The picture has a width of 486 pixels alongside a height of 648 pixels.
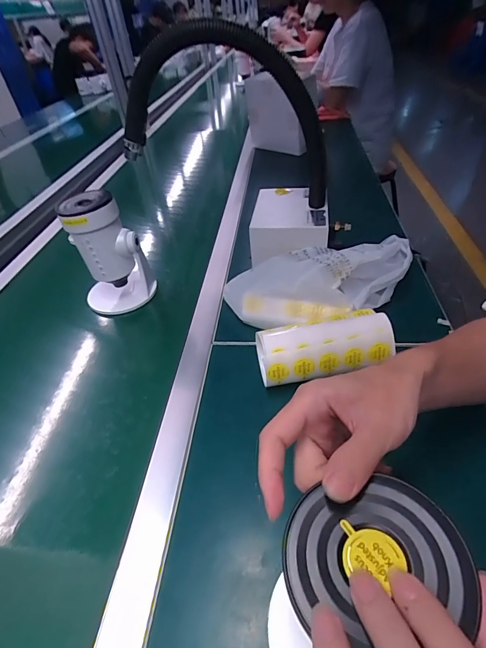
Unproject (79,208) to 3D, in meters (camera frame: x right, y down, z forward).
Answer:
(-0.237, -0.167, 0.523)

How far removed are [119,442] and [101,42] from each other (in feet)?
4.559

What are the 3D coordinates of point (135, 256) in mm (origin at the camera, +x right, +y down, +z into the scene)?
(-175, -110, 590)

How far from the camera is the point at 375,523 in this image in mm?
184

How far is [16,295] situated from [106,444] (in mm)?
414

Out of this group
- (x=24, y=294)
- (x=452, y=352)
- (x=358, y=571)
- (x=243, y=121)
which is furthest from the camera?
(x=243, y=121)

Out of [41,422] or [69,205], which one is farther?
[69,205]

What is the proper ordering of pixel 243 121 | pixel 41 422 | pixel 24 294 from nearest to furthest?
pixel 41 422, pixel 24 294, pixel 243 121

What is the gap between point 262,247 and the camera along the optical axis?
58.7 cm

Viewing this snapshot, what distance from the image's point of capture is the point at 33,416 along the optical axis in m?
0.462

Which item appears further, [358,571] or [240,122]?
[240,122]

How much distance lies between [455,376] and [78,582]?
0.371m

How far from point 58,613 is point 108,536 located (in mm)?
66

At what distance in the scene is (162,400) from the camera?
0.474 meters

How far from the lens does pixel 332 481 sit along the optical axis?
19.0 centimetres

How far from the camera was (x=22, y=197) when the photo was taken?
1.483 meters

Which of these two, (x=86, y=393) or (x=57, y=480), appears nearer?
(x=57, y=480)

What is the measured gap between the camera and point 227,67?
1.774 m

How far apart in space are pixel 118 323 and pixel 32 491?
28.4cm

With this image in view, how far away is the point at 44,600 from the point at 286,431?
27.7cm

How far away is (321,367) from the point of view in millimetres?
444

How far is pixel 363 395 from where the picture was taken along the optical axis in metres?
0.229

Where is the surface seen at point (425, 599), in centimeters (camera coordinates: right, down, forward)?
(7.7, 11.6, 15.2)
